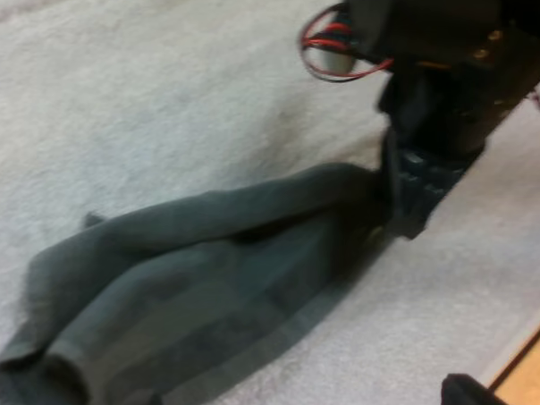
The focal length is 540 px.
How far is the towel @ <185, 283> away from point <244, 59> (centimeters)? 21.2cm
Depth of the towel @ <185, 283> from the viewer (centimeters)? 33.6cm
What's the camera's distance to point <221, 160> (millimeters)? 400mm
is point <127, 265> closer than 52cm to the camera Yes
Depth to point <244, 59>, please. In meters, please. 0.459m
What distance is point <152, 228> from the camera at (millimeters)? 340mm
